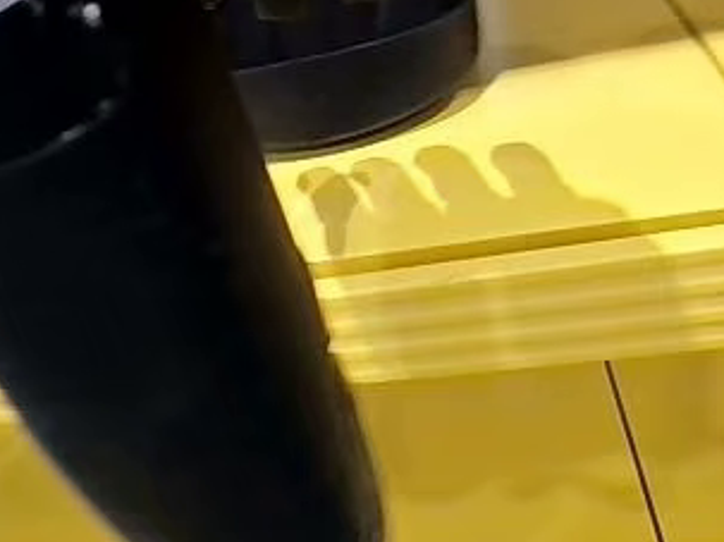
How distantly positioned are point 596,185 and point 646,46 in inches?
3.45

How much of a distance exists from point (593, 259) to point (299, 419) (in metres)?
0.16

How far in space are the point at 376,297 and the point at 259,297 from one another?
6.54 inches

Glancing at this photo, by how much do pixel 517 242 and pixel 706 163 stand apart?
0.217 ft

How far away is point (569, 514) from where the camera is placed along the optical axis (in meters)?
0.59

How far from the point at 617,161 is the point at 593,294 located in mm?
51

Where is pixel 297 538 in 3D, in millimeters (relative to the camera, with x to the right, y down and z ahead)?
(-8, 31, 88)

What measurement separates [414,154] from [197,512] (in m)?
0.21

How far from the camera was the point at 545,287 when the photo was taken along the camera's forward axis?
8.98 inches

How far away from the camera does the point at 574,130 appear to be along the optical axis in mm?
265

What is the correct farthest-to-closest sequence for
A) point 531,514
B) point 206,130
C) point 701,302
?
1. point 531,514
2. point 701,302
3. point 206,130

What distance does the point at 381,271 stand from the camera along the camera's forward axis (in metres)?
0.24

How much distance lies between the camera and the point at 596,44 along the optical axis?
0.989 ft

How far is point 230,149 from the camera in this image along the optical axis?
0.211ft

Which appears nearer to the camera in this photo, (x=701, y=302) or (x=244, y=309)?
(x=244, y=309)

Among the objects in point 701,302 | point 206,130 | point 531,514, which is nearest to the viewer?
point 206,130

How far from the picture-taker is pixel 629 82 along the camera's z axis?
27.8 cm

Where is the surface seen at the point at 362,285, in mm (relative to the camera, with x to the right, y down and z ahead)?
(0, 4, 237)

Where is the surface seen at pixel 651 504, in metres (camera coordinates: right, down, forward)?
(0.214, 0.172, 0.585)

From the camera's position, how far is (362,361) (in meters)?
0.25

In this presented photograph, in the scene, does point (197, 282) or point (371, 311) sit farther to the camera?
point (371, 311)

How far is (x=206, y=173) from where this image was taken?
0.06 metres

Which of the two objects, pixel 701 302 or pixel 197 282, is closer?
pixel 197 282
